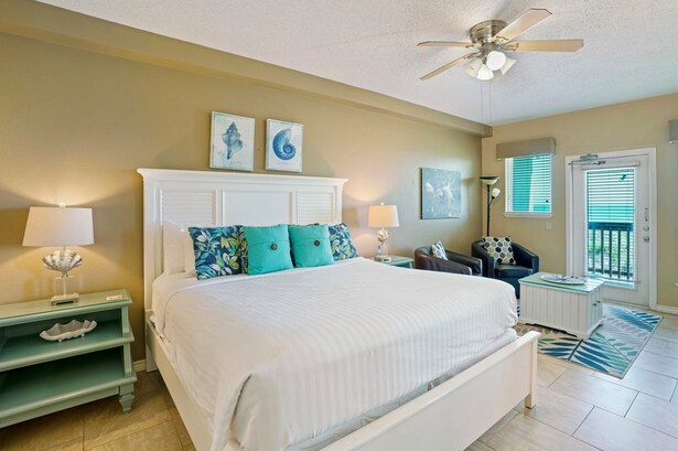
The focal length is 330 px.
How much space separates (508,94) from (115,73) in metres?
4.04

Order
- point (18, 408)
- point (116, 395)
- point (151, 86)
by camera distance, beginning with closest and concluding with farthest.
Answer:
point (18, 408)
point (116, 395)
point (151, 86)

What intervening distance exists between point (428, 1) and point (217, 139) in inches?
79.8

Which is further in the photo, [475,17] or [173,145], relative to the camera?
[173,145]

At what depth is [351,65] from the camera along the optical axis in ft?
10.4

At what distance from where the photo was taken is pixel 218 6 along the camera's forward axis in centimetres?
225

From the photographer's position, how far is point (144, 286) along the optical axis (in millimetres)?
2674

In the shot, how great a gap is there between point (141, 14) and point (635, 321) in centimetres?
552

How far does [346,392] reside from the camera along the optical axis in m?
1.22

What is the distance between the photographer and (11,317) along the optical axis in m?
1.92

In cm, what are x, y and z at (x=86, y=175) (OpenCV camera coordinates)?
(-189, -37, 251)

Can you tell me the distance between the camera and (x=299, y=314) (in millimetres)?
1508

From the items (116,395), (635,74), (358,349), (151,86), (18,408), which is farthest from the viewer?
(635,74)

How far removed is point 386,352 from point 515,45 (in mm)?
2356

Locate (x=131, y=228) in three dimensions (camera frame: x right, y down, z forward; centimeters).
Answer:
(-166, 3, 268)

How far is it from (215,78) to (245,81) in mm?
266

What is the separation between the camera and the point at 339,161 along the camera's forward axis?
154 inches

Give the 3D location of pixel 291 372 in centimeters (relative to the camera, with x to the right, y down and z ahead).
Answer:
(-16, 49, 111)

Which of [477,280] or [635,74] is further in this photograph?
[635,74]

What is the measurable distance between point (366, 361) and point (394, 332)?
0.19m

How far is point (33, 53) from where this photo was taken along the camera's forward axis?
2.33 meters

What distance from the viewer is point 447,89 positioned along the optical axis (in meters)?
3.83

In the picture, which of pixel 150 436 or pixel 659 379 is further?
pixel 659 379
